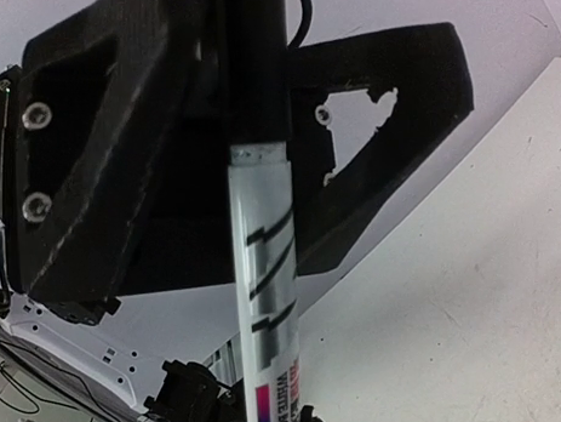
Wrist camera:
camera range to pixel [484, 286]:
42 centimetres.
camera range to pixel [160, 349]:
65 centimetres.
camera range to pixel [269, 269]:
7 centimetres.
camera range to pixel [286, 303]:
7 centimetres.
